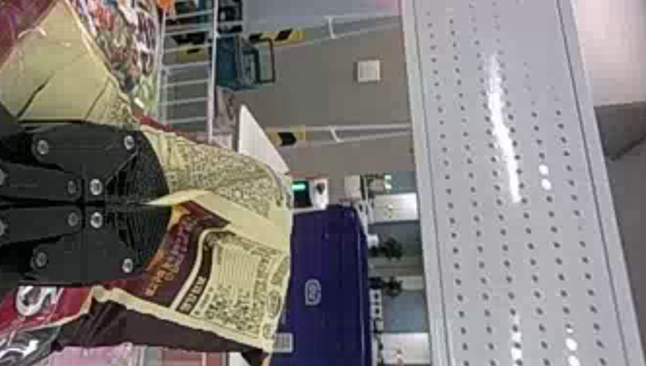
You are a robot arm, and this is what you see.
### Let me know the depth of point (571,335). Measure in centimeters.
approximately 41 cm

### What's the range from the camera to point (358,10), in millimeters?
approximately 2548 mm

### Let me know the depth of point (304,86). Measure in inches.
approximately 97 in

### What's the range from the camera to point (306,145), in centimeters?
approximately 245 cm

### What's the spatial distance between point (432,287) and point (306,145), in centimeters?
approximately 205 cm

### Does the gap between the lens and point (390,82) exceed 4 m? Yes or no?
no

